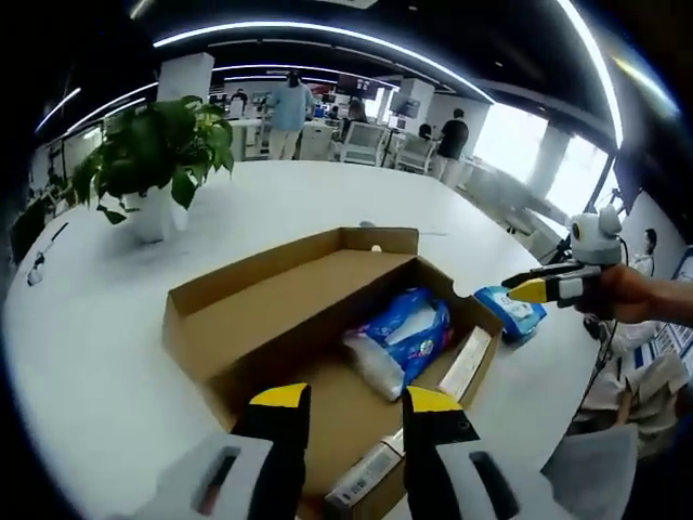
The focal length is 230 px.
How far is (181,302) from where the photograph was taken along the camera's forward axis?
22.0 centimetres

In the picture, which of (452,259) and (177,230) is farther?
(452,259)

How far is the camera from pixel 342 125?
229.8 cm

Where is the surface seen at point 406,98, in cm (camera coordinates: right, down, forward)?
(73.6, -273.9, 253.1)

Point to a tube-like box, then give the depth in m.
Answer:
(366, 473), 0.146 m

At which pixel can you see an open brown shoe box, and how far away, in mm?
(276,315), 202 mm

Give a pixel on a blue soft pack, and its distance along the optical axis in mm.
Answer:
[403,330], 249 mm

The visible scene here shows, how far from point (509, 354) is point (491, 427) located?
15.1 cm

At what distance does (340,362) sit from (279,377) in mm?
77

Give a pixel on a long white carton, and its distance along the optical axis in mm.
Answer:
[466,365], 215 mm

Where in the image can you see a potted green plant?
(152, 163)

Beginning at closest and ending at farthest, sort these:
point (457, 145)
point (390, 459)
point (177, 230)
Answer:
point (390, 459) → point (177, 230) → point (457, 145)

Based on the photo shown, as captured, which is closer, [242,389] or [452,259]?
[242,389]

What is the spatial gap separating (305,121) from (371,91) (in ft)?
3.333

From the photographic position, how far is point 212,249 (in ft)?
1.173

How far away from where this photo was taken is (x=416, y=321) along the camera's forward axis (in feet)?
0.862

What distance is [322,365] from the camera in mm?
252

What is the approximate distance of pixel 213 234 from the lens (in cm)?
39.0

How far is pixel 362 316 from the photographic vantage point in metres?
0.279

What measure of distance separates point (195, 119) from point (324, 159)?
2.722 m

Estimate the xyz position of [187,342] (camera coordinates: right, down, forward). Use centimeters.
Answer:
(-16.2, 5.9, 16.9)

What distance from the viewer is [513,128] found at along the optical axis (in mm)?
2937
